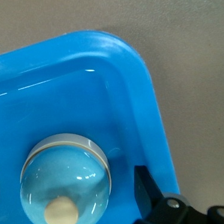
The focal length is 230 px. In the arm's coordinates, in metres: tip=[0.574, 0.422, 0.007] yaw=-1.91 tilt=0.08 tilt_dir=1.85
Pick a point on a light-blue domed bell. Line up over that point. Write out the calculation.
Light-blue domed bell: pixel (65, 172)
Spot straight below the gripper: (65, 170)
Error right in the image ~ 0.003 m
Error up in the image ~ 0.012 m
Image right, in the arm's axes = (cos(yaw), sin(yaw)) = (cos(-1.91), sin(-1.91)) = (-0.333, -0.943)
Image up, in the arm's axes = (-sin(yaw), cos(yaw)) = (0.943, -0.333)
Move = error right * image right + error up * image up = 0.003 * (-0.333, -0.943) + 0.012 * (0.943, -0.333) = (0.010, -0.007) m
New position = tip + move = (0.574, 0.422) + (0.010, -0.007) = (0.584, 0.415) m
Distance to move = sqrt(0.010**2 + (-0.007)**2) = 0.012 m
Already lined up (within 0.02 m)? 0.012 < 0.02, so yes
